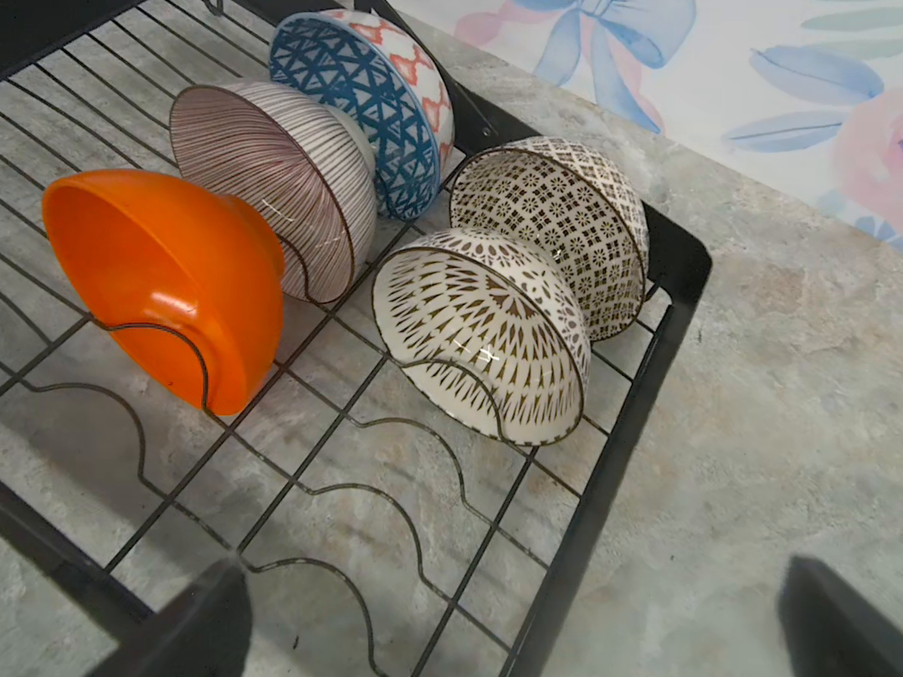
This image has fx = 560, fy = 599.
Which of these two is farther away from the gripper's fingertips: the petal-patterned bowl at (479, 319) or the pink striped bowl at (262, 145)?
the pink striped bowl

Which side of the pink striped bowl at (262, 145) is the dish rack at (413, 538) on in the image, left or right?
right

Down or up in the picture: which way must the dish rack at (413, 538) go to end up at the petal-patterned bowl at (479, 319)?
up

